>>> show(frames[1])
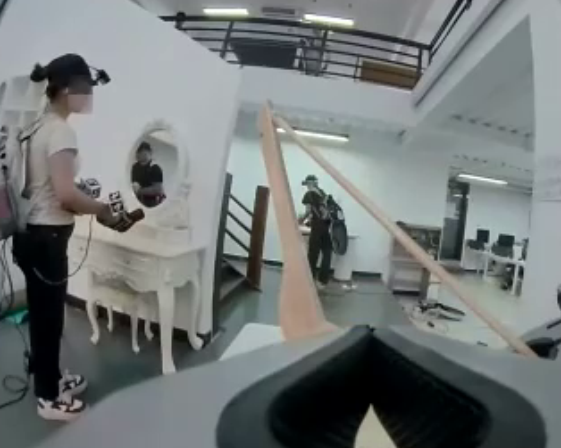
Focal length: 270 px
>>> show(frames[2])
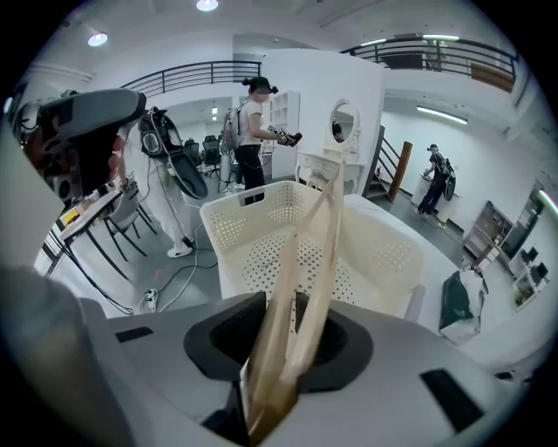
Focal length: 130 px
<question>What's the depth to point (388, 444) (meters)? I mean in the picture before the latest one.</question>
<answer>0.37 meters, roughly.</answer>
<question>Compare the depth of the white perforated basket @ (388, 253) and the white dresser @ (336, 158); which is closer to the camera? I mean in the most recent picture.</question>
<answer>The white perforated basket is closer to the camera.</answer>
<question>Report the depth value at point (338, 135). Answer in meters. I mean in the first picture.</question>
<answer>I'd estimate 4.29 meters.</answer>
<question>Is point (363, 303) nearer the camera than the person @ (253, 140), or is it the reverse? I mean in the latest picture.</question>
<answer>It looks like point (363, 303) is nearer.</answer>
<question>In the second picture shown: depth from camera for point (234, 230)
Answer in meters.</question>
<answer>0.32 meters or so.</answer>
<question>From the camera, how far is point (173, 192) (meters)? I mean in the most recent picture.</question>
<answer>It's roughly 1.01 meters from the lens.</answer>
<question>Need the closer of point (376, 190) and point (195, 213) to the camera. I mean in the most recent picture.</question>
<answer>I'd say point (195, 213).</answer>
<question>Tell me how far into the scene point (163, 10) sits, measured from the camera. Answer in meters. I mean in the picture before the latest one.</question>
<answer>It's roughly 5.37 meters from the lens.</answer>
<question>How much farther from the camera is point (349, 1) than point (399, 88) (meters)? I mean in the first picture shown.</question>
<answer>Something like 1.73 meters.</answer>
